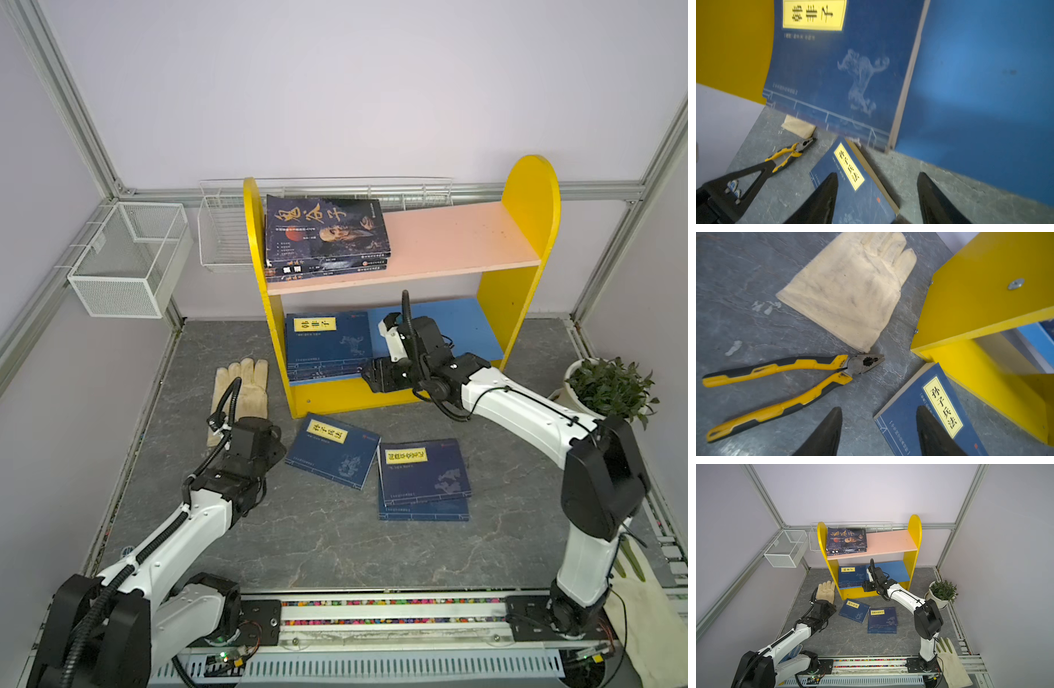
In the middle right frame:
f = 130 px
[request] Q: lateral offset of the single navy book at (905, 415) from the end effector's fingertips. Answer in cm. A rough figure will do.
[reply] 4 centimeters to the right.
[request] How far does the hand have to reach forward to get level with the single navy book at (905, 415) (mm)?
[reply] 56 millimeters.
